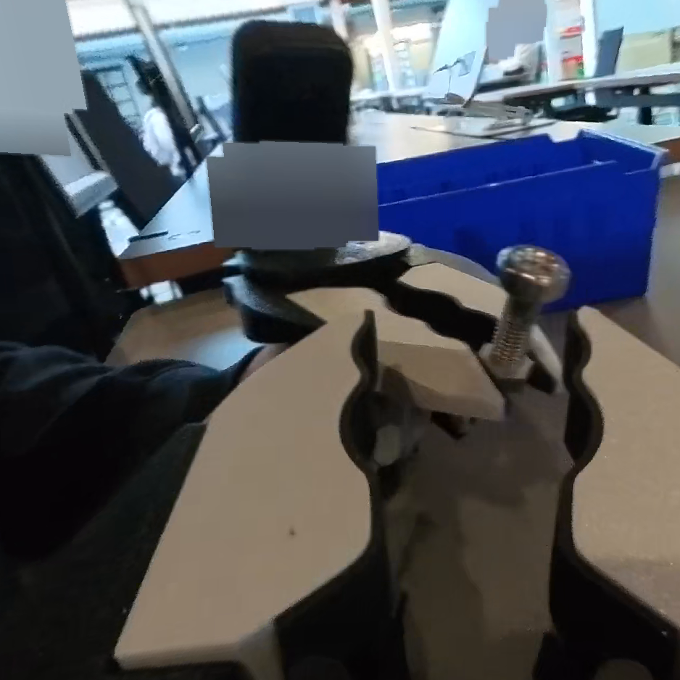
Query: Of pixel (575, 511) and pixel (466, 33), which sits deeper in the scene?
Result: pixel (466, 33)
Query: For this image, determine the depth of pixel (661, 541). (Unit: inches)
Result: 2.5
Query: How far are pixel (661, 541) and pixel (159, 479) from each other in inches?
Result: 2.7
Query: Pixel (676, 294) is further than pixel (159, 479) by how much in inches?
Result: 11.7
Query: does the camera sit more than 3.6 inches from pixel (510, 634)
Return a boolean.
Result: true
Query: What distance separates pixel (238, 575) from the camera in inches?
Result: 2.8
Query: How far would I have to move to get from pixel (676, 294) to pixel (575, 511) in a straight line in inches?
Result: 15.2
